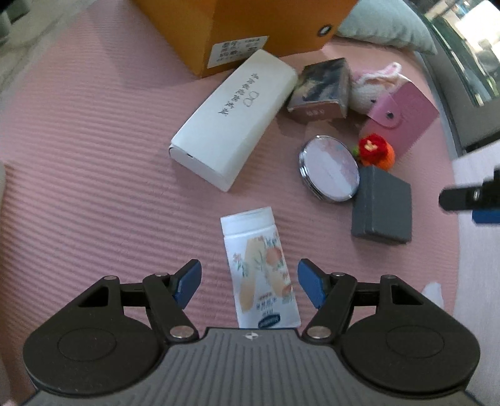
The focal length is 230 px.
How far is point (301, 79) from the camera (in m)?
0.237
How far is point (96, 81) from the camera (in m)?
0.169
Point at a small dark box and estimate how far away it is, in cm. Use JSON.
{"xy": [320, 89], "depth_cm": 21.2}
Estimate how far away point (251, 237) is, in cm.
18.2
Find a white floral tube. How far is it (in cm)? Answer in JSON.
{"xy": [261, 266], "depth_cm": 18.0}
